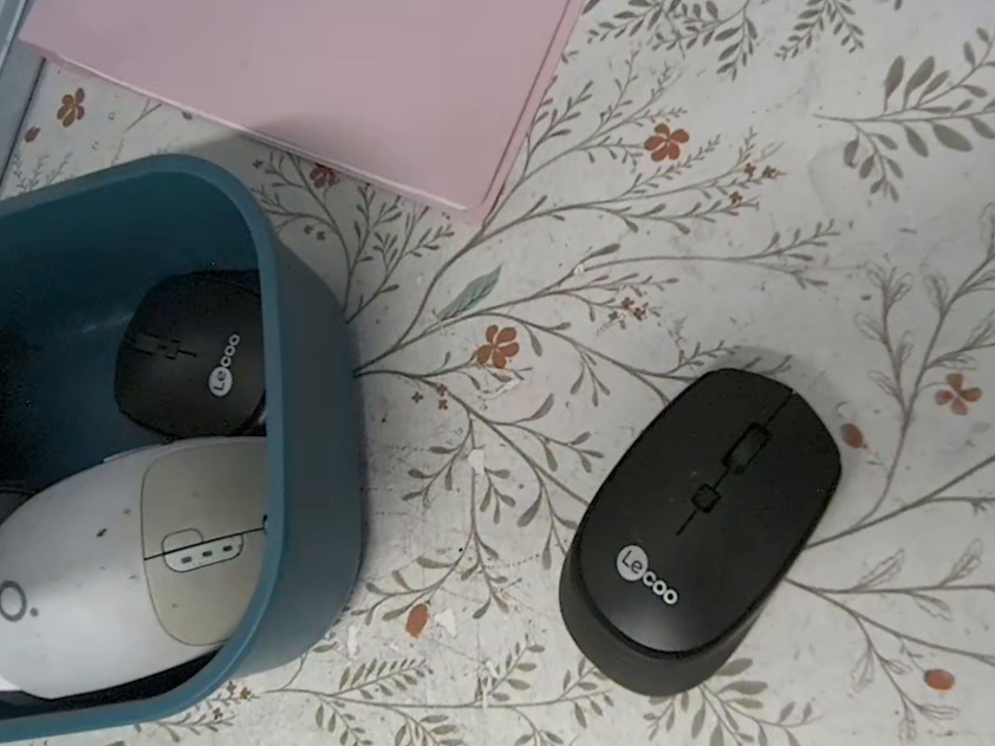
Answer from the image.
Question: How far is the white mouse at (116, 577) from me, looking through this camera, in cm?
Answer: approximately 23.3 cm

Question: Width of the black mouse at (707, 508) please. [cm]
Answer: approximately 5.7 cm

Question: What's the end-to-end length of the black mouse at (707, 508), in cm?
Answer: approximately 9.7 cm

